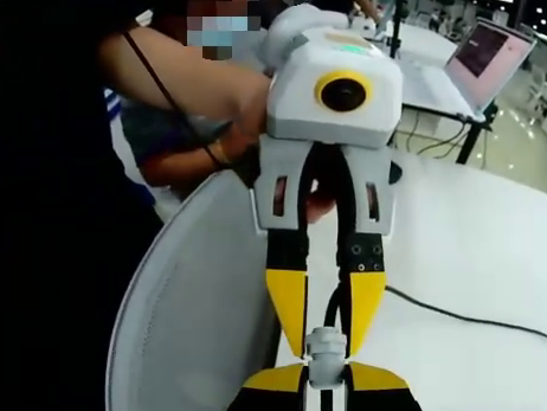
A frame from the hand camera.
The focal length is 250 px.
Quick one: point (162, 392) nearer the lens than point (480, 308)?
yes
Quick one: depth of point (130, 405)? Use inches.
about 6.1 in
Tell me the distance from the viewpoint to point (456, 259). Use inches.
about 13.4 in
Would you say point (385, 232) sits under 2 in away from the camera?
no
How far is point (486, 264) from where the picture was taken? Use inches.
about 12.7 in
